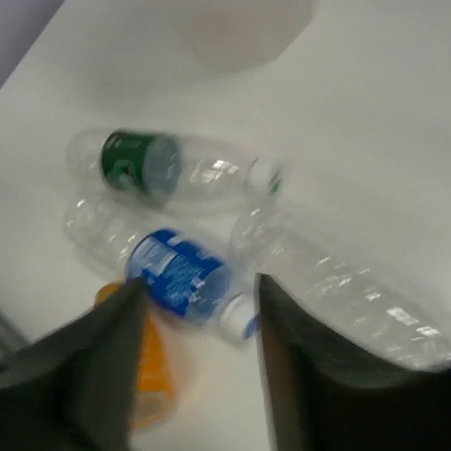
Prompt: Along the tool's pointing axis, how far past the tip is the blue-labelled bottle @ [180, 273]? Round it. Tell me briefly.
Response: Looks like 0.12 m.

Prompt: Which way is the blue-labelled bottle @ [180, 273] from the fingertips, left or right, and how far? Round it. Tell me briefly.
Response: Around 0.02 m to the left.

